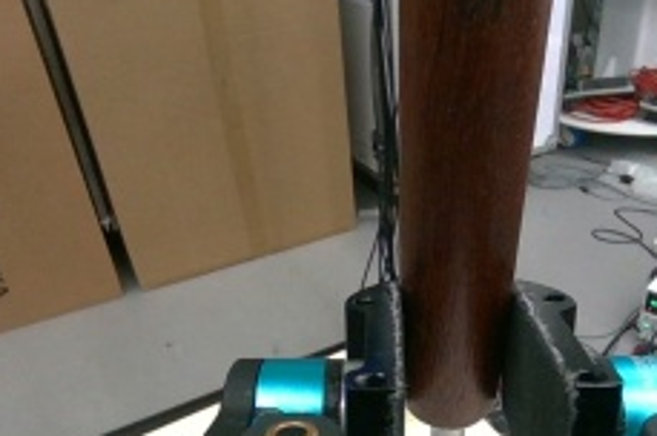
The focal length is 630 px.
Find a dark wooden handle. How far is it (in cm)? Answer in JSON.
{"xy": [471, 10], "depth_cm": 7.3}
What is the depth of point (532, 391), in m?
0.089
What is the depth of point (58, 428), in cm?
145.8
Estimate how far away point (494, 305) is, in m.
0.098
